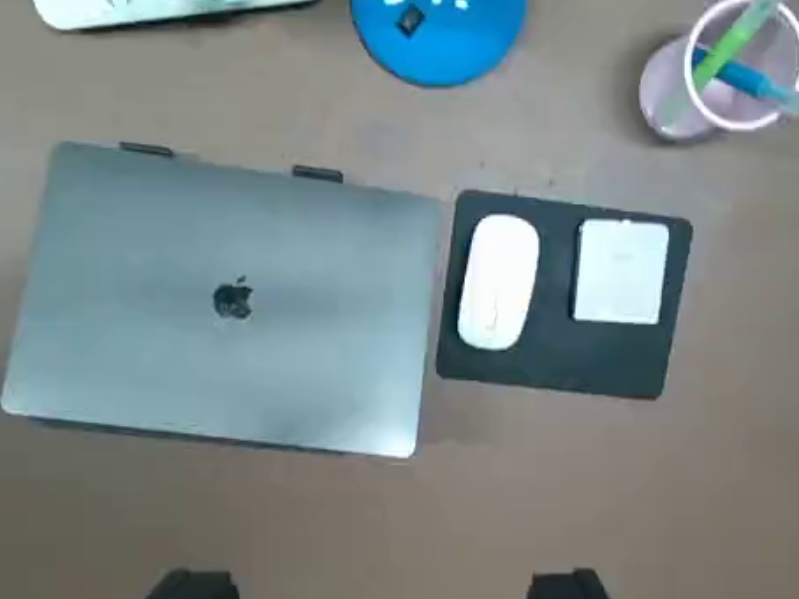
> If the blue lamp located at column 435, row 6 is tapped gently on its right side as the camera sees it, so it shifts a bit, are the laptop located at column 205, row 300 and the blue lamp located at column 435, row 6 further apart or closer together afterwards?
Closer together
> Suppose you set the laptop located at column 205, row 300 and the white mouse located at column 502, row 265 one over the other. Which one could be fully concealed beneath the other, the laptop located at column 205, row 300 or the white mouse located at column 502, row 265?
The white mouse
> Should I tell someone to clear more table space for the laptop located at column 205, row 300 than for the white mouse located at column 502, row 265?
Yes
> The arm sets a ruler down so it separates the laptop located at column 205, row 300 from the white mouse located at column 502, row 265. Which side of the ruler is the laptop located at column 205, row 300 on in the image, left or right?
Left
